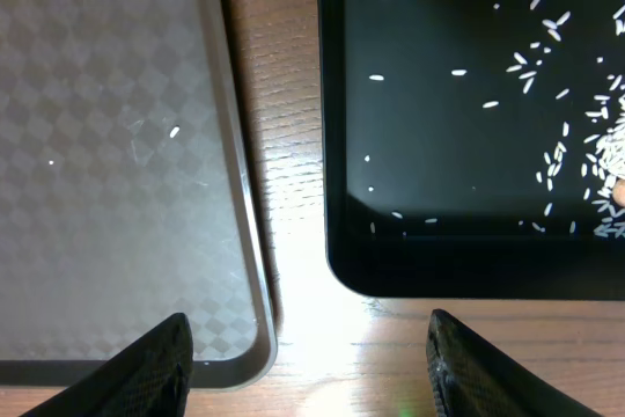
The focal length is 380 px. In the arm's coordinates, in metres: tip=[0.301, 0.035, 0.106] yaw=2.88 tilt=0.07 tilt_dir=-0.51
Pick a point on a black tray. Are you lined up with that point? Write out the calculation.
Black tray: pixel (453, 151)
Spot straight below the gripper: (319, 182)
Error right in the picture ≈ 0.067 m
Error up in the picture ≈ 0.021 m
Picture right, in the arm's axes = (cos(yaw), sin(yaw)) = (cos(2.88), sin(2.88)) = (-0.966, 0.259)
Picture up, in the arm's axes = (-sin(yaw), cos(yaw)) = (-0.259, -0.966)
Move = error right · picture right + error up · picture up = 0.067 · (-0.966, 0.259) + 0.021 · (-0.259, -0.966) = (-0.070, -0.003) m
Target = tip + move = (0.301, 0.035) + (-0.070, -0.003) = (0.231, 0.032) m
Length of the move = √((-0.070)² + (-0.003)²) = 0.070 m
Lined up (within 0.02 m)? 0.070 ≥ 0.02, so no
